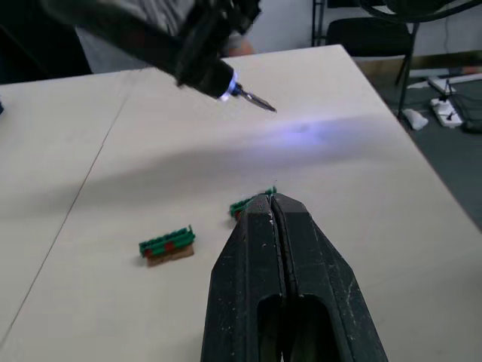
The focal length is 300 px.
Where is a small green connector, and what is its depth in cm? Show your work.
Pixel: (175, 240)
Endpoints: (140, 252), (193, 234)
Apparent size = √((193 - 140)² + (252 - 234)²) = 56 px
Physical size ≈ 4.7 cm
Distance from the camera = focal length × physical size / apparent size = 300 × 4.7 / 56 = 25.2 cm
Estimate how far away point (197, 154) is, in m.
0.354
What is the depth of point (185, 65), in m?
0.229
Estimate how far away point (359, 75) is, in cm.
45.4
